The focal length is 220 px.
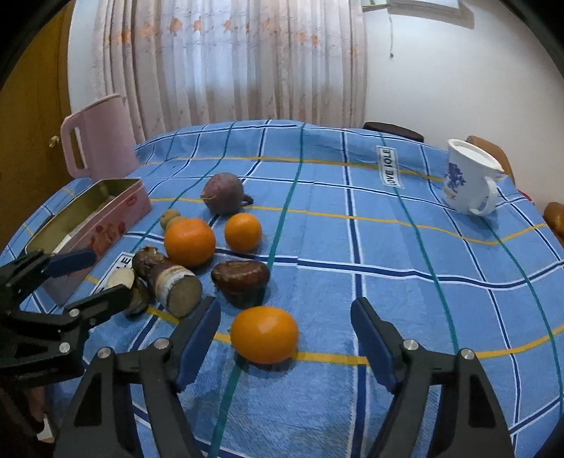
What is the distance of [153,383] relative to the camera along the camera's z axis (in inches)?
1.86

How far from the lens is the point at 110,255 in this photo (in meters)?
0.195

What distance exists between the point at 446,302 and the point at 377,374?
0.395 feet

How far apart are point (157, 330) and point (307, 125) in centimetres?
40.4

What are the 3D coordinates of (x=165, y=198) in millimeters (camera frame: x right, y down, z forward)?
(-178, -66, 284)

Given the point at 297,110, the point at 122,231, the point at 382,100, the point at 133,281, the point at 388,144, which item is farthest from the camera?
the point at 382,100

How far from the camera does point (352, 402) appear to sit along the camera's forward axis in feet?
0.313

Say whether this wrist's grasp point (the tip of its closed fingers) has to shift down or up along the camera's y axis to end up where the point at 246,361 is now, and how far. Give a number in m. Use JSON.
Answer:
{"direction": "down", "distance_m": 0.038}

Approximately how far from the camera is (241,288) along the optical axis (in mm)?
141

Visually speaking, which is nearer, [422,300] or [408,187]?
[422,300]

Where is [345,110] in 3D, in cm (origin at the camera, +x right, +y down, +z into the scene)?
(61.1, -132.4, 182.1)

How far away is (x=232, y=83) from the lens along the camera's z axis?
100.9 cm

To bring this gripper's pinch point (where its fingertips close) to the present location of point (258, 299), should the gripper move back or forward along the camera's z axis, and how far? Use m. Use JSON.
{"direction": "forward", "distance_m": 0.029}

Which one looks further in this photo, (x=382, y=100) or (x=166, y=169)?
(x=382, y=100)

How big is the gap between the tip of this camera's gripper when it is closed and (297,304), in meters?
0.028

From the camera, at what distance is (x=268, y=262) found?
18.8 centimetres

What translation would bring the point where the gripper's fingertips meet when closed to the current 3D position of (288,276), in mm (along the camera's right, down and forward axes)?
(2, -9, 46)

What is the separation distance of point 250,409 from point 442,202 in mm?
366

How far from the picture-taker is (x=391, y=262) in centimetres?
17.9

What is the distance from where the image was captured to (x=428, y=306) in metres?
0.139

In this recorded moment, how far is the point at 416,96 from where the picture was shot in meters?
1.583

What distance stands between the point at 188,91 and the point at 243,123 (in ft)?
2.728

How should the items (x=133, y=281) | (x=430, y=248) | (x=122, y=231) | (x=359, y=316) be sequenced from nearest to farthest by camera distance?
(x=359, y=316) → (x=133, y=281) → (x=430, y=248) → (x=122, y=231)

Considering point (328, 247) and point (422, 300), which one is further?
point (328, 247)

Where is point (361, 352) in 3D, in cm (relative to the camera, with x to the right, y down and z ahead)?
(5.0, 7.1, 12.1)

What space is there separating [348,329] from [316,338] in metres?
0.023

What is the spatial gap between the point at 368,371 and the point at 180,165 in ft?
1.500
